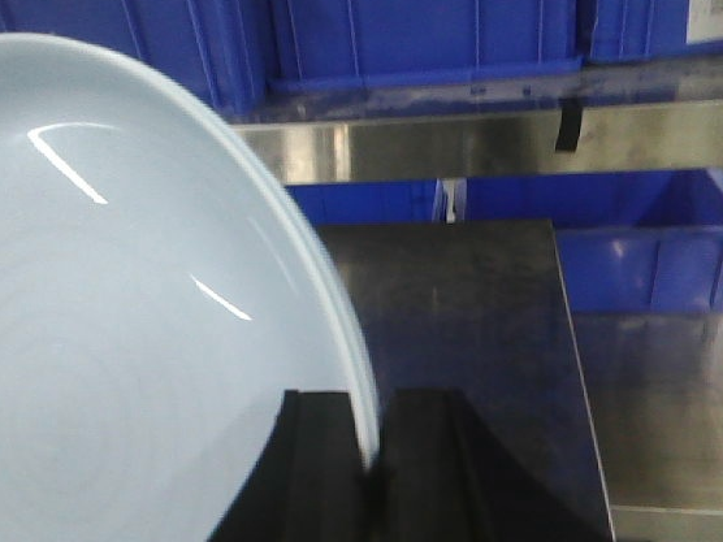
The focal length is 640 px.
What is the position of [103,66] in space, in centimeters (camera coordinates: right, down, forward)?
(-5.6, -4.4, 14.1)

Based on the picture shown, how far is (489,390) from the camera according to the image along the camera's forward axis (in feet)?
1.330

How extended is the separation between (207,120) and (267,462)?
0.071m

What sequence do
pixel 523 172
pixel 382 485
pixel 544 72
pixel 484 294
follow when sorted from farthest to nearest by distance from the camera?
1. pixel 544 72
2. pixel 523 172
3. pixel 484 294
4. pixel 382 485

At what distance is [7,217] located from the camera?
0.544 ft

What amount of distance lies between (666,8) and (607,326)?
0.578 metres

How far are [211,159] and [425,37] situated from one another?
62.3cm

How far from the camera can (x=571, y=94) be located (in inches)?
23.33

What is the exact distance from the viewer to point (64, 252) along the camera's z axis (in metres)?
0.167

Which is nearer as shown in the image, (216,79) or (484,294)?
(484,294)

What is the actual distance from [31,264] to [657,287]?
1.074 m

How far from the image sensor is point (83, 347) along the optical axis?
16.6cm

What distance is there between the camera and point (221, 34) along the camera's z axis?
2.100 feet

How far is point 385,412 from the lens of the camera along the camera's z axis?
0.107 m

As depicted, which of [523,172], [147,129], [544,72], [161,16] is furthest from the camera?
[544,72]

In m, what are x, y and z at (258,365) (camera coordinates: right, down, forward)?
(-0.024, 0.022, 0.153)

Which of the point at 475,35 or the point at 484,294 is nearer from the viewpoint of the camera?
the point at 484,294

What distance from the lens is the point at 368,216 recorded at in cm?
138.6

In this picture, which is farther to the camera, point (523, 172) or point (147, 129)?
point (523, 172)

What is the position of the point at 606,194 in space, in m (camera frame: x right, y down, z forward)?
(0.474, -0.149, 1.249)

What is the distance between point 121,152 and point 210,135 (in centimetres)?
3.7

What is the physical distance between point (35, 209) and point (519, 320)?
36.5 centimetres

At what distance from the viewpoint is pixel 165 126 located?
14.3 centimetres
